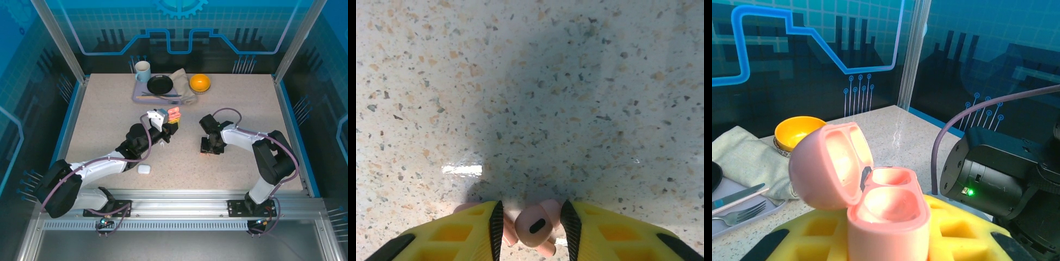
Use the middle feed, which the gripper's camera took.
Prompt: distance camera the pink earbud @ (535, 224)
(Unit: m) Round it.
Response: 0.09 m

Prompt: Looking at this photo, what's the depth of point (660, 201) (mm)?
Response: 88 mm

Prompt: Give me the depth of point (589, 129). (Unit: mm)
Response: 82 mm

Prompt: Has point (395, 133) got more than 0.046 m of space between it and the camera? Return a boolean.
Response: True

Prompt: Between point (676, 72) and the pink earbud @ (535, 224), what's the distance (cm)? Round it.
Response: 8 cm

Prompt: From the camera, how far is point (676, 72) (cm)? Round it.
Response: 7 cm

